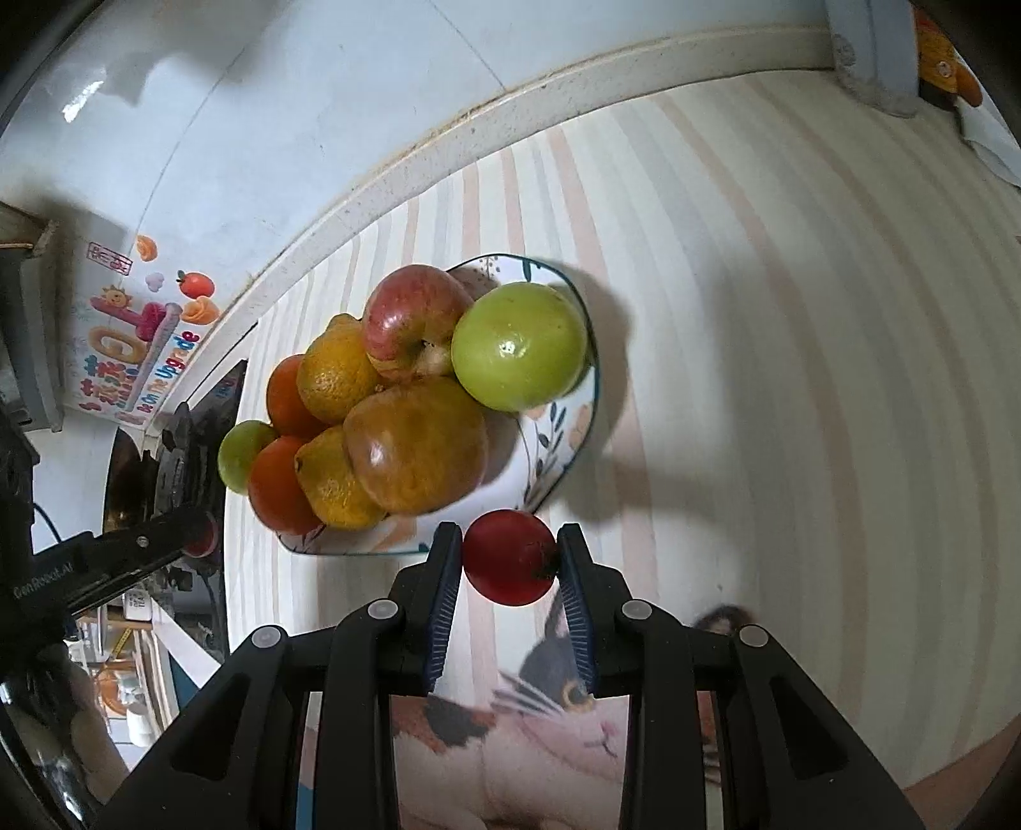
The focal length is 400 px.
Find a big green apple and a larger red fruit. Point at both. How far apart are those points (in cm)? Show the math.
Big green apple: at (519, 347), depth: about 14.2 cm
Larger red fruit: at (508, 551), depth: about 11.3 cm
Gap in the image plane: about 6.6 cm
Depth gap = 14.2 - 11.3 = 2.9 cm
Straight-line distance = sqrt(gap in the image plane^2 + depth gap^2) = sqrt(6.6^2 + 2.9^2) = 7.2 cm
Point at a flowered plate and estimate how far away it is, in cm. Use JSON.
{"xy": [536, 445], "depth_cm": 18.6}
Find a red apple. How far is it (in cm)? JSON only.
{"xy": [413, 312], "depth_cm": 17.2}
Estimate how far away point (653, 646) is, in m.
0.064
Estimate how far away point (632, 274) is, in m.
0.193
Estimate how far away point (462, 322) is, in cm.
16.0
